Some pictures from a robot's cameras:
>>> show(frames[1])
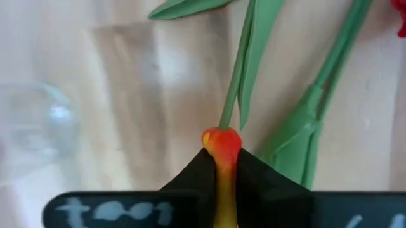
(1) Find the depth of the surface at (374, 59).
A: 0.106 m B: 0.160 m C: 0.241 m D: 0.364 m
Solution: A
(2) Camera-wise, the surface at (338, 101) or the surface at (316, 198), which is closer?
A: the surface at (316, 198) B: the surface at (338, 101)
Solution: A
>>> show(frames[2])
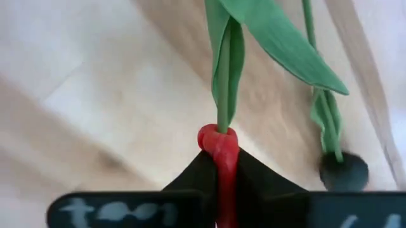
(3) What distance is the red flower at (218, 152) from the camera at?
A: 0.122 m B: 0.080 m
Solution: B
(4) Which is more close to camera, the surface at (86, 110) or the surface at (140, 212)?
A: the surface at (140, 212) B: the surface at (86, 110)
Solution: A
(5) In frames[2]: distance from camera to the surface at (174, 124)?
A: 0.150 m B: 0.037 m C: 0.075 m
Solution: A
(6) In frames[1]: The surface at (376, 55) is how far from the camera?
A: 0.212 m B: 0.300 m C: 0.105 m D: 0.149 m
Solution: C
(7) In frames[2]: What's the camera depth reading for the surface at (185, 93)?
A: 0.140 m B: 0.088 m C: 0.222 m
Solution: A
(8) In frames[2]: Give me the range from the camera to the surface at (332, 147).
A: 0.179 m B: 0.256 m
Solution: A
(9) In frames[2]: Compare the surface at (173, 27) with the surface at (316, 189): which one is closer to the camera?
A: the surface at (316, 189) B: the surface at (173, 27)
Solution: B
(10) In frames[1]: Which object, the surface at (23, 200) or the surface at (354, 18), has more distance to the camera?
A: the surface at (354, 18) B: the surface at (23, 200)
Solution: B
